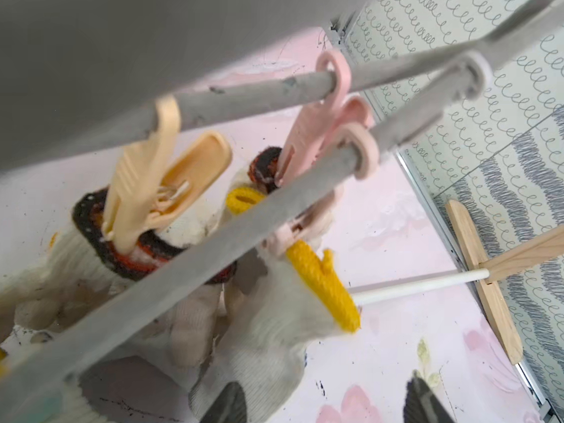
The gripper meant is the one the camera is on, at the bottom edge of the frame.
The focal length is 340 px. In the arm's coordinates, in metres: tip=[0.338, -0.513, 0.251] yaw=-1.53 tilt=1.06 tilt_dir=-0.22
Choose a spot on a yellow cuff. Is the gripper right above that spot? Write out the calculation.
Yellow cuff: at (325, 281)
Going straight down, the gripper lands at: (206, 415)
Error right in the picture ≈ 0.010 m
Error up in the picture ≈ 0.040 m
Picture right, in the arm's axes = (cos(yaw), sin(yaw)) = (cos(-1.53), sin(-1.53)) = (0.041, -0.999)
Picture up, in the arm's axes = (-sin(yaw), cos(yaw)) = (0.999, 0.041)
Move = error right × picture right + error up × picture up = 0.010 × (0.041, -0.999) + 0.040 × (0.999, 0.041) = (0.040, -0.008) m
New position = tip + move = (0.338, -0.513) + (0.040, -0.008) = (0.378, -0.521) m
Distance to move = √(0.040² + (-0.008)²) = 0.041 m
Lined up (within 0.02 m)? 0.041 ≥ 0.02, so no
